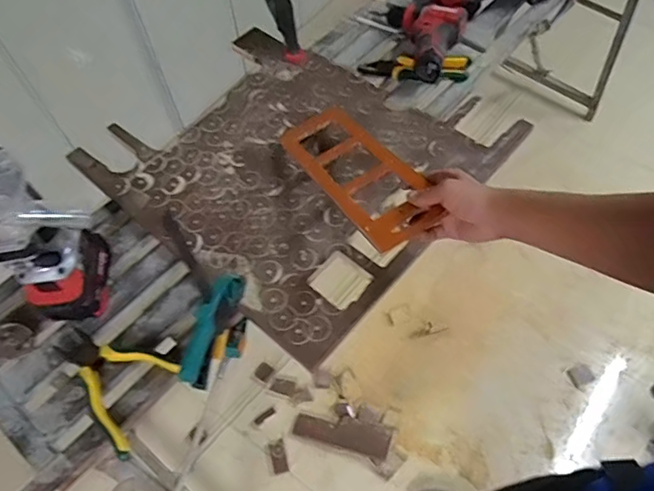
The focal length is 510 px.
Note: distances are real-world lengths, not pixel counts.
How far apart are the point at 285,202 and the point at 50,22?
1.222m

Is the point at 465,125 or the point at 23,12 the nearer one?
the point at 23,12

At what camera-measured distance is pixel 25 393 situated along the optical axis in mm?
665

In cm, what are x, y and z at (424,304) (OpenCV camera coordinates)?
(31.6, 19.1, 166.2)

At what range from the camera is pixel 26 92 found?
152.7 centimetres

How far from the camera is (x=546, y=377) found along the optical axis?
155.8 centimetres

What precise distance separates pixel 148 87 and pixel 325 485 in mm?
1442

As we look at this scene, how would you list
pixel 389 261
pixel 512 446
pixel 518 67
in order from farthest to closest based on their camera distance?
pixel 518 67
pixel 512 446
pixel 389 261

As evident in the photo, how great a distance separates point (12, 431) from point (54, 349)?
10.7 cm

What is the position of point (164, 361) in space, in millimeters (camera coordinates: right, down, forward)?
(-209, 149, 657)

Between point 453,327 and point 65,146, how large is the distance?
1.370 metres

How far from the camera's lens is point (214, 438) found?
4.794 ft

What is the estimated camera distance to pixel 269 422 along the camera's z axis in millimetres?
1500

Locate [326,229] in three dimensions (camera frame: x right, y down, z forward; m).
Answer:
(-0.002, -0.023, 0.750)

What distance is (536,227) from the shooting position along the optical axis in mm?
537

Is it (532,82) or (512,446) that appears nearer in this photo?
(512,446)

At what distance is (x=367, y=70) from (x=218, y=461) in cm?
111.3

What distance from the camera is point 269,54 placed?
95.8cm

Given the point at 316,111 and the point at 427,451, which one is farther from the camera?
the point at 427,451

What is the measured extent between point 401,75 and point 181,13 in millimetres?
1347

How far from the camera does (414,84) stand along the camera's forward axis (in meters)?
0.940

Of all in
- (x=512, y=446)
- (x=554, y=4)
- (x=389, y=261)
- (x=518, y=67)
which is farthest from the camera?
(x=518, y=67)

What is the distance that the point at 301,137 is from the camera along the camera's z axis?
813 mm
